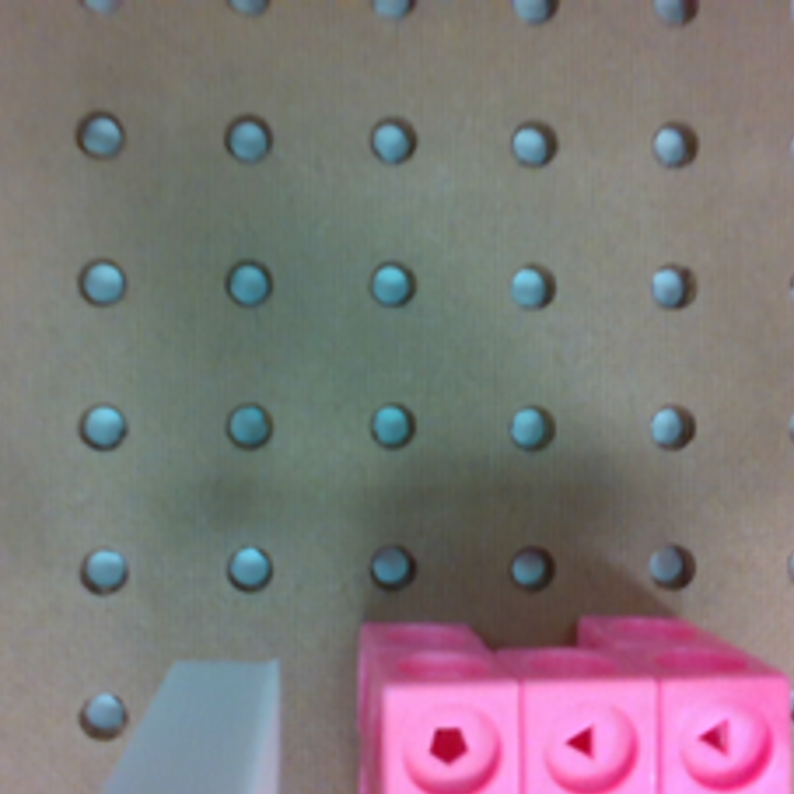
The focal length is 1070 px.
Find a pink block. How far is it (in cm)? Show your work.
Location: (589, 704)
Endpoints: (522, 731), (655, 731)
Apparent span = 655 - 522 = 133 px
Actual span ≈ 1.8 cm
Depth = focal length * actual span / apparent span = 1070 * 1.8 / 133 = 14.5 cm
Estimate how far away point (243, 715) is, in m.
0.12
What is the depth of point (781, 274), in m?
0.18
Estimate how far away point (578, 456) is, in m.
0.18
